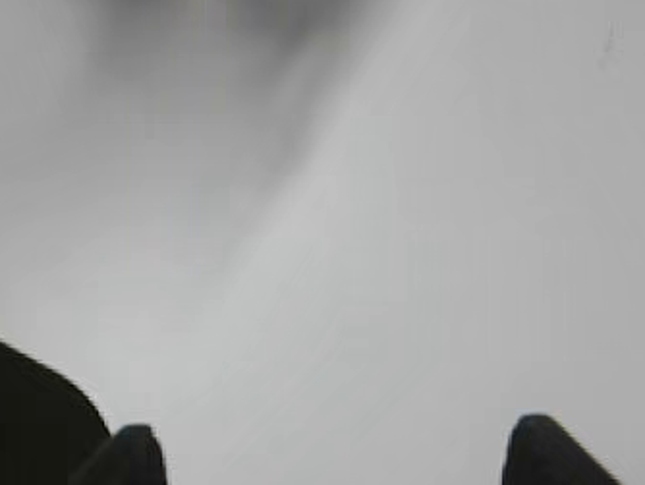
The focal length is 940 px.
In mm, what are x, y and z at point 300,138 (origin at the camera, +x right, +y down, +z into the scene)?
(-8, -38, 352)

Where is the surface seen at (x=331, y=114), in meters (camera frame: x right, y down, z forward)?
(0.003, -0.047, 0.356)

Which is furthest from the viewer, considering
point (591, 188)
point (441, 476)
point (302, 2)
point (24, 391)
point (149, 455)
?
point (24, 391)

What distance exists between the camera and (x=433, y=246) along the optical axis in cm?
33.7

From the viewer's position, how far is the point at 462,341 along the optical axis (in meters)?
0.324

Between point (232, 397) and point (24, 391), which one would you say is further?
point (24, 391)

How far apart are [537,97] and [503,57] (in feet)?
0.069

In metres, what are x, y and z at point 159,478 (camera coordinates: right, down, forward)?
(-0.019, 0.028, 0.110)

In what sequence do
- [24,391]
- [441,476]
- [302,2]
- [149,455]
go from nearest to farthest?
1. [149,455]
2. [441,476]
3. [302,2]
4. [24,391]

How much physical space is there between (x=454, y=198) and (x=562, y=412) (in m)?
0.085

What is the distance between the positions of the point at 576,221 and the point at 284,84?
0.119m

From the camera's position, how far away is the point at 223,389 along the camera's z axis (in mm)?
318

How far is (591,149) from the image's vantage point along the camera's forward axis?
1.152 ft

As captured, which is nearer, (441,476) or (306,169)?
(441,476)

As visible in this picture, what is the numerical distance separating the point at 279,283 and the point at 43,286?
8.1cm

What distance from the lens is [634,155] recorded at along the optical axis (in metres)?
0.351

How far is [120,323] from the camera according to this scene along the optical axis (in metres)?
0.326

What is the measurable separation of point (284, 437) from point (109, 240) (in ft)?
0.308

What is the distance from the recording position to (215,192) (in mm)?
344

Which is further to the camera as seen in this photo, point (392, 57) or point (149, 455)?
point (392, 57)

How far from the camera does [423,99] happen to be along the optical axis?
14.11 inches

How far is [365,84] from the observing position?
360 mm

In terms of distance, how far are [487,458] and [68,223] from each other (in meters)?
0.167
